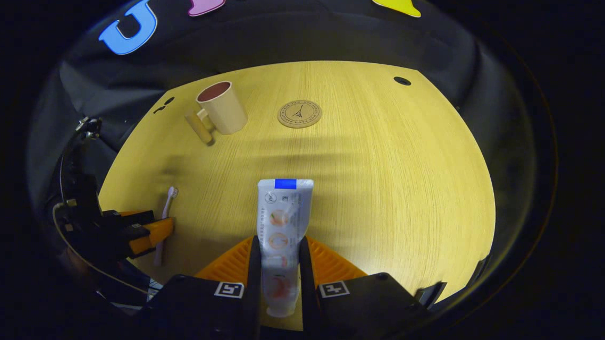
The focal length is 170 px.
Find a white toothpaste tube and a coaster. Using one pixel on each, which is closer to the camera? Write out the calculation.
White toothpaste tube: pixel (284, 209), depth ≈ 12.5 cm
Coaster: pixel (299, 113), depth ≈ 33.1 cm
Compare the depths: 12.5 < 33.1
Closer: white toothpaste tube
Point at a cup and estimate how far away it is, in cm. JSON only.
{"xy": [222, 108], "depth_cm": 29.9}
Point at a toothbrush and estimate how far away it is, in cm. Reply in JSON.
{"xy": [170, 196], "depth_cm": 28.9}
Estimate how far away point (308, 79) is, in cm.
40.3
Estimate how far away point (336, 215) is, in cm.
21.0
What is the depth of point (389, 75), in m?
0.353
